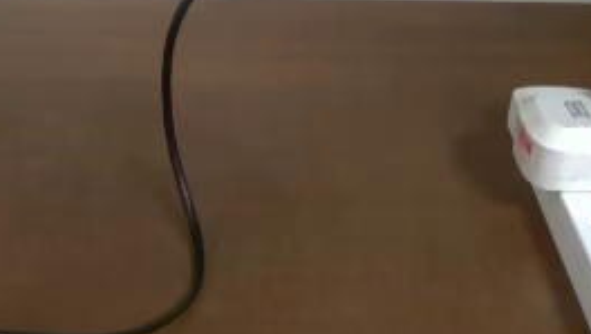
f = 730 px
Seen from the camera, of pixel 258,95 and pixel 68,175 the further one is pixel 258,95.
In this photo, of pixel 209,140 and pixel 554,238, the one closer to the camera is pixel 554,238.
Seen from the camera, pixel 36,171 lies at a depth of 40.7 centimeters.
